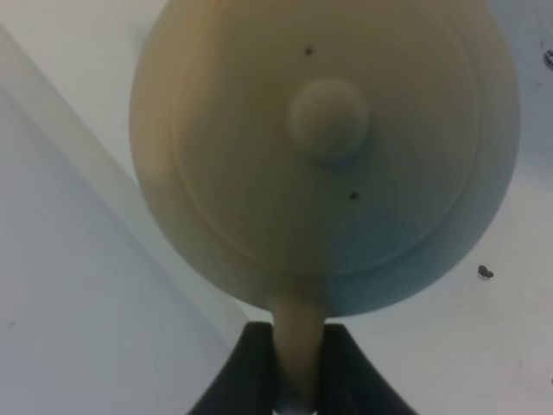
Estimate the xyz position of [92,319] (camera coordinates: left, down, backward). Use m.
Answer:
(0.116, 0.072, -0.335)

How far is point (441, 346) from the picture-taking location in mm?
283

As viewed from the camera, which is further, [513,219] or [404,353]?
[404,353]

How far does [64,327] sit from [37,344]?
1.7cm

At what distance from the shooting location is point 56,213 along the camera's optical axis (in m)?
0.319

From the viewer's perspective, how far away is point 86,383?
338mm

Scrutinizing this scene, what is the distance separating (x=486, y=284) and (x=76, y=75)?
0.232 m

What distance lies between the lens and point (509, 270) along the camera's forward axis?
9.25 inches

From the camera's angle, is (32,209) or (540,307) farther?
(32,209)

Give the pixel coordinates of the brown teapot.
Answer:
[324,147]

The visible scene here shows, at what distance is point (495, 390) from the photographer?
28.3cm

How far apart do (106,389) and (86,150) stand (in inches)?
6.11

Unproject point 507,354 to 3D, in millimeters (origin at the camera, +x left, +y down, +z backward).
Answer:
(-115, 74, -263)

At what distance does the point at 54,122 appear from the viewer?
314 millimetres

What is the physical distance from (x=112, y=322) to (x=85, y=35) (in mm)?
177

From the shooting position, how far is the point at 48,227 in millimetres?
317

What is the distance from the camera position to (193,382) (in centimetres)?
36.6
